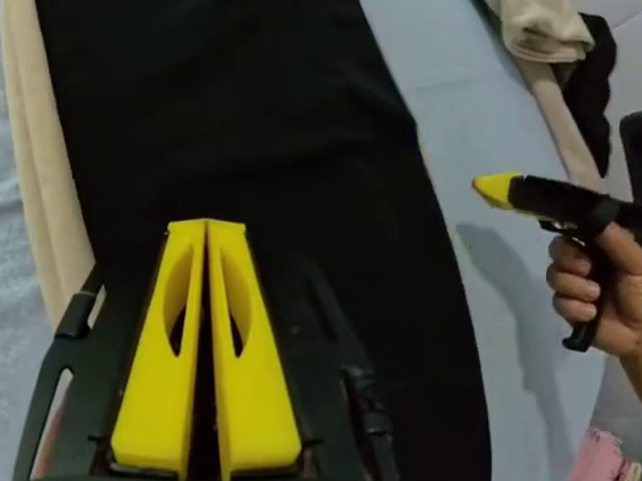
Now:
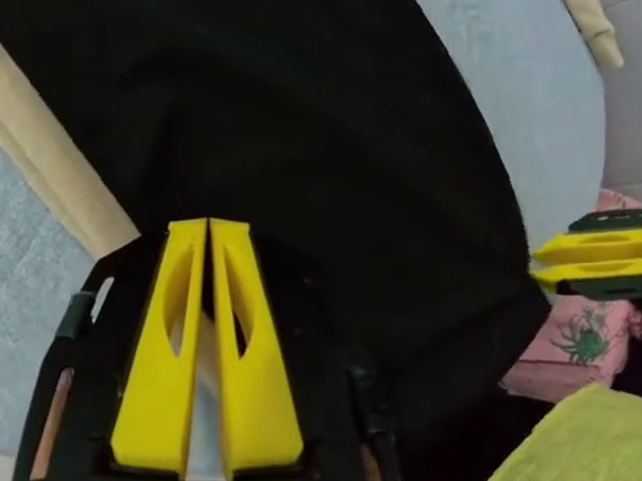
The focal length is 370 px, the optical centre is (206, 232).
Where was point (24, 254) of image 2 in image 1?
out of view
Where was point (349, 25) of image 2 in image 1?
[427, 386]
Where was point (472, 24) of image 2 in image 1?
[517, 349]
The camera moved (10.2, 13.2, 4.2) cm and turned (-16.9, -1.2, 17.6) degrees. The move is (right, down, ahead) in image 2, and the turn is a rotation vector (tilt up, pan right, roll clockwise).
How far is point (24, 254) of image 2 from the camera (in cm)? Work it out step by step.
Match in image 1: out of view, so can't triangulate
Estimated depth ≈ 17.8 cm
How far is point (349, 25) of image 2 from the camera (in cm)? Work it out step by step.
Match in image 1: (427, 386)
Lens distortion: too large to triangulate
Estimated depth ≈ 22.4 cm
